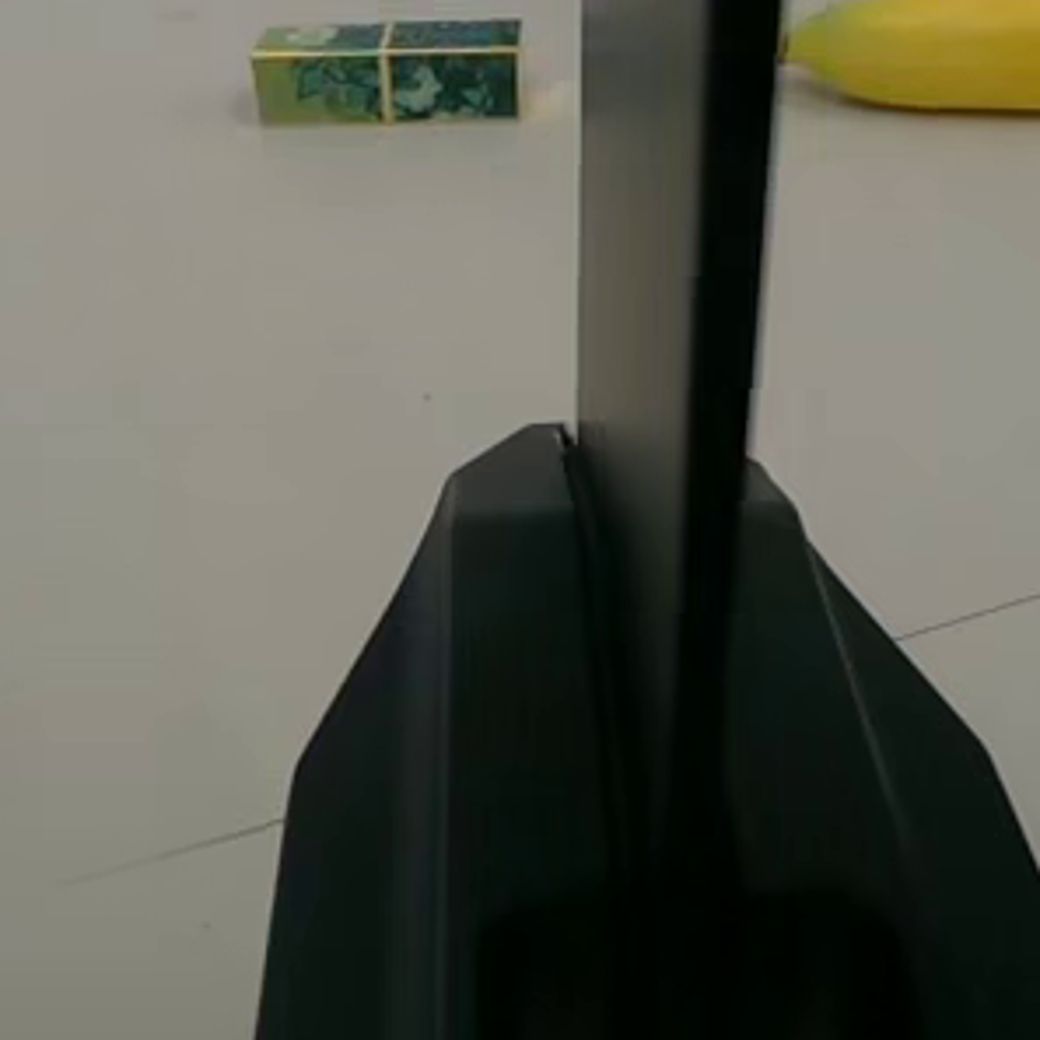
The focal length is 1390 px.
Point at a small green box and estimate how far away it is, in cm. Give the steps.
Position in the image: (414, 68)
Endpoints: (253, 75), (516, 68)
Apparent size = √((516 − 253)² + (75 − 68)²) = 263 px
Actual size ≈ 7.1 cm
Depth = focal length × actual size ÷ apparent size = 1390 × 7.1 ÷ 263 = 37.5 cm
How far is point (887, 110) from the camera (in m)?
0.36
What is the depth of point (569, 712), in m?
0.07
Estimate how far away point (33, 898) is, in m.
0.18
